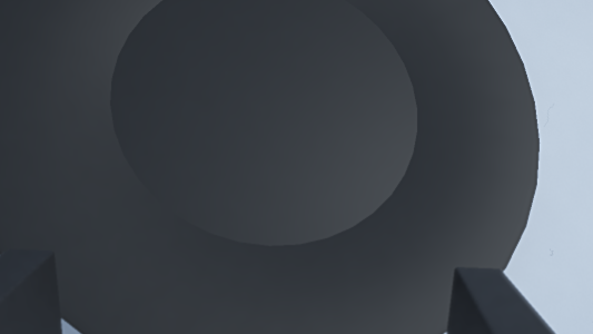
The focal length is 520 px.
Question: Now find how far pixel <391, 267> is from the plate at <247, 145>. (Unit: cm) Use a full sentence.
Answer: The segment joining the plate at <247, 145> and pixel <391, 267> has a length of 6.3cm.

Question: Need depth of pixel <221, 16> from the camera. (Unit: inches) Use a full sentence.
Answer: In this image, the depth of pixel <221, 16> is roughly 7.8in.

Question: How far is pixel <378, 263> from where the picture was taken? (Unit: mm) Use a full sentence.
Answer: The range from the camera to pixel <378, 263> is 167mm.

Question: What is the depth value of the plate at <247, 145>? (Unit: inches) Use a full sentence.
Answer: Seen from the camera, the plate at <247, 145> lies at a depth of 7.1in.

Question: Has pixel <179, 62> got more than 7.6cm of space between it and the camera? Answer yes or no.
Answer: yes

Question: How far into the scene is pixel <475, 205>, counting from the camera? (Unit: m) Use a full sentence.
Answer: The depth of pixel <475, 205> is 0.178m.

